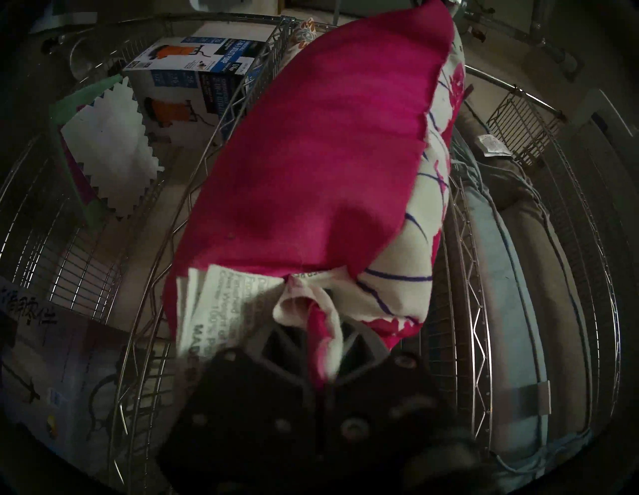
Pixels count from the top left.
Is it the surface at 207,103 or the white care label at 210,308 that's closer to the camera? the white care label at 210,308
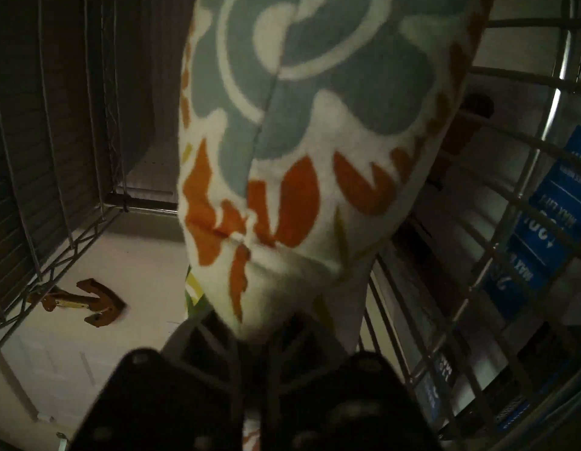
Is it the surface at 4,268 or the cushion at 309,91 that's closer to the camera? the cushion at 309,91
